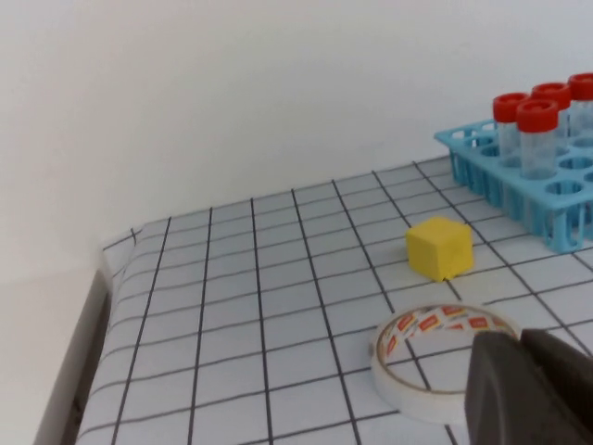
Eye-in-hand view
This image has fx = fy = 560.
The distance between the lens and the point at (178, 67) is twenty-five inches.
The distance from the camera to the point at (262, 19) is twenty-four inches.
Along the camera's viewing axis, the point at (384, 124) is twenty-six inches out.
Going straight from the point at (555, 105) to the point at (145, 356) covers fifteen inches.
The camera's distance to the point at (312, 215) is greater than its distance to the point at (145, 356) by seven inches.
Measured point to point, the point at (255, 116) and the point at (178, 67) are four inches apart.
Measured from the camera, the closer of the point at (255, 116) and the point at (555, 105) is the point at (555, 105).
